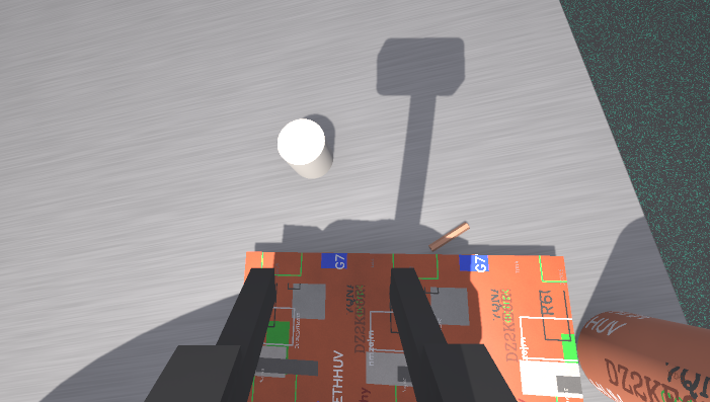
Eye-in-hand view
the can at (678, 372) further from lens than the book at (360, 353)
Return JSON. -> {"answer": false}
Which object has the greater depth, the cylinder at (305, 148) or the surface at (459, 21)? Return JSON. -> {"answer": "surface at (459, 21)"}
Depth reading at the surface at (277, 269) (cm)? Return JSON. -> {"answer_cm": 22.6}
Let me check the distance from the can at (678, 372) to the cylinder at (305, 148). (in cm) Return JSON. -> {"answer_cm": 21.6}
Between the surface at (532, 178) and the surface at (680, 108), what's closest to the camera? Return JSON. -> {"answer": "surface at (532, 178)"}
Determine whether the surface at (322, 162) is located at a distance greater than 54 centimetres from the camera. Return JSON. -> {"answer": false}
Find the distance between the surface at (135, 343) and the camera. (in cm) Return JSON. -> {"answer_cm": 24.2}
